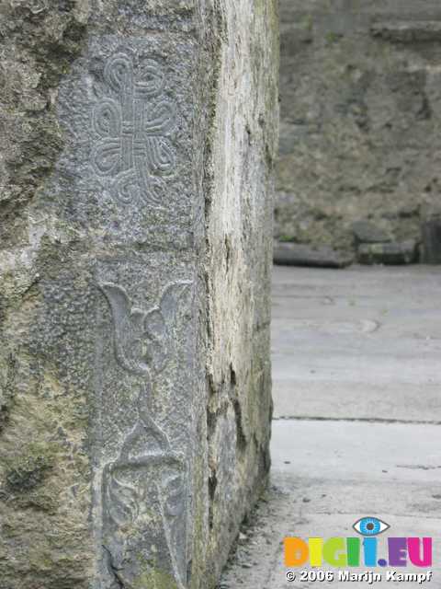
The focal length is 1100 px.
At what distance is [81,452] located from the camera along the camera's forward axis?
1.65 meters

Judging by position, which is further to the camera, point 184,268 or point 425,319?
point 425,319

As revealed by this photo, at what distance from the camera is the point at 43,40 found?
1638mm

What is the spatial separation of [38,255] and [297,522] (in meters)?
1.02

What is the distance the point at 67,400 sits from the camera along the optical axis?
1.64 meters

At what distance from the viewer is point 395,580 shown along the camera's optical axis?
80.0 inches

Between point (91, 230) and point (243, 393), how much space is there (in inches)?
28.7

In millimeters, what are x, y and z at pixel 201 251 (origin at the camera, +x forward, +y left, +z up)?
(1720, 29, 67)

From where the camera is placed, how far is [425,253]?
9.04m

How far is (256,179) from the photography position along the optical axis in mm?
2322

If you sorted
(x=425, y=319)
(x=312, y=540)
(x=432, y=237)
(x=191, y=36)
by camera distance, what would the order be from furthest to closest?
(x=432, y=237)
(x=425, y=319)
(x=312, y=540)
(x=191, y=36)

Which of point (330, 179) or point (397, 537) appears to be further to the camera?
point (330, 179)

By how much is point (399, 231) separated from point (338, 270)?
87 centimetres

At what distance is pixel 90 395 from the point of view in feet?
5.39

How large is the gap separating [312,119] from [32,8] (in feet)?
25.3

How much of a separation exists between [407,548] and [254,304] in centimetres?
59

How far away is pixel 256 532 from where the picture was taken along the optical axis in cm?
231

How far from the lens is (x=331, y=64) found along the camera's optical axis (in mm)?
9109

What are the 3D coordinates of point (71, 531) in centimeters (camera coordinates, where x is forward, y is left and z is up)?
(165, 22, -36)

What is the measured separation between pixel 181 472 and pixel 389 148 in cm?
778

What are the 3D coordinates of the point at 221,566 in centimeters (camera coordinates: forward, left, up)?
(204, 0, -50)

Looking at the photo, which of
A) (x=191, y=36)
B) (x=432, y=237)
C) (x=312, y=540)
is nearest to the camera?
(x=191, y=36)
